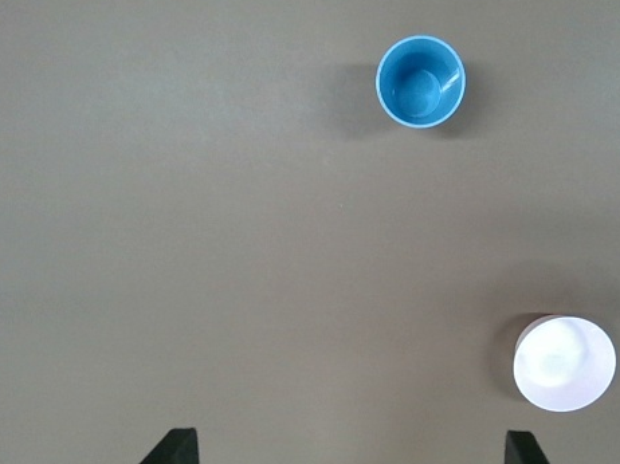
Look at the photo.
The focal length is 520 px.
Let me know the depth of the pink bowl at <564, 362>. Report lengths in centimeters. 63.7 cm
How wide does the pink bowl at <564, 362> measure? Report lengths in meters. 0.120 m
